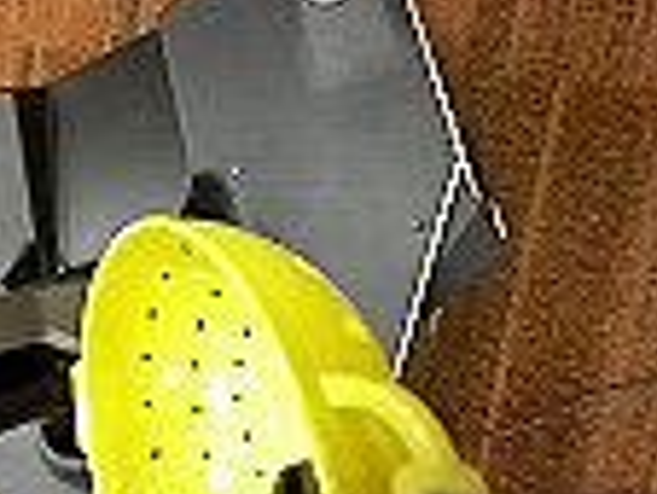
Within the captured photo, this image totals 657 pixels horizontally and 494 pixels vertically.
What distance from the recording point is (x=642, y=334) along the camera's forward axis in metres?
0.65

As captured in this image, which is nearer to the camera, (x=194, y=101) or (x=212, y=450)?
(x=212, y=450)

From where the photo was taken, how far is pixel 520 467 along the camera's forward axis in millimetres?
676

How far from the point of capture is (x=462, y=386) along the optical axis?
689 mm

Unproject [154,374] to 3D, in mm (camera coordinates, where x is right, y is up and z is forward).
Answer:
(-67, -49, 197)

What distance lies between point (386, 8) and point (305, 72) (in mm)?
80

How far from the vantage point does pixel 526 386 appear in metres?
0.68

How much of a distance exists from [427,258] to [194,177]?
0.714 ft

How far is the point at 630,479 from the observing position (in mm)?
655

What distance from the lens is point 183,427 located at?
19.5cm

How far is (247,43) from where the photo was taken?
46.2cm

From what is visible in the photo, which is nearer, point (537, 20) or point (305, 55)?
point (305, 55)

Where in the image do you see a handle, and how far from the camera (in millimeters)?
[386,421], 119 millimeters

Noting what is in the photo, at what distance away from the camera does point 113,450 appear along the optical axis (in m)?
0.18

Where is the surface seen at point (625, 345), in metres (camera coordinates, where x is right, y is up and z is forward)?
(0.354, -0.119, 0.657)

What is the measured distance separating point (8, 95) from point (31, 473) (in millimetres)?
401

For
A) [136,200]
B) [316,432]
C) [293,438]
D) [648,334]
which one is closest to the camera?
[316,432]

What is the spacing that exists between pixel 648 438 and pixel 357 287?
47.0 cm
